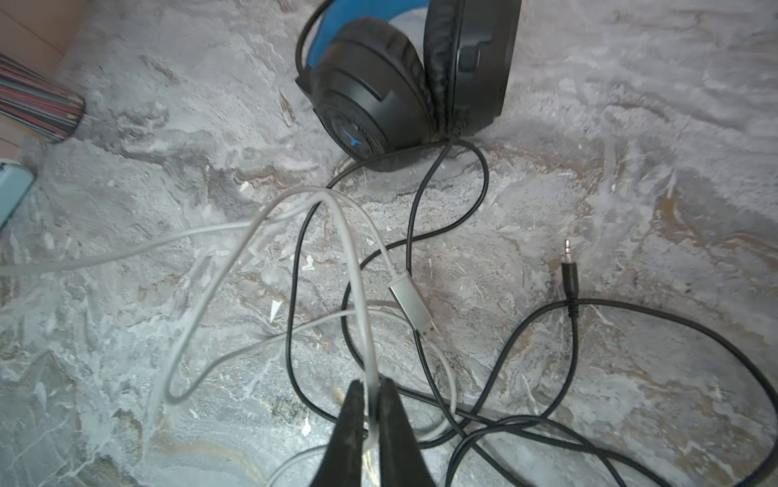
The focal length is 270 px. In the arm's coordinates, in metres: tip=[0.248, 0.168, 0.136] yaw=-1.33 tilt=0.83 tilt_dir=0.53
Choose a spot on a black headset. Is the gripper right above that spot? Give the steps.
Black headset: at (387, 104)
Where the gripper would land: (366, 393)
Error right in the image ~ 0.004 m
Error up in the image ~ 0.144 m
Image right, in the arm's axes = (cos(yaw), sin(yaw)) = (cos(-1.33), sin(-1.33)) = (0.238, -0.971)
Image up, in the arm's axes = (-sin(yaw), cos(yaw)) = (0.971, 0.238)
Move = error right * image right + error up * image up = 0.004 * (0.238, -0.971) + 0.144 * (0.971, 0.238) = (0.141, 0.030) m
Target = tip + move = (0.248, 0.168) + (0.141, 0.030) = (0.389, 0.198) m
Length of the move = sqrt(0.141**2 + 0.030**2) = 0.144 m
Lined up (within 0.02 m)? 0.144 >= 0.02, so no
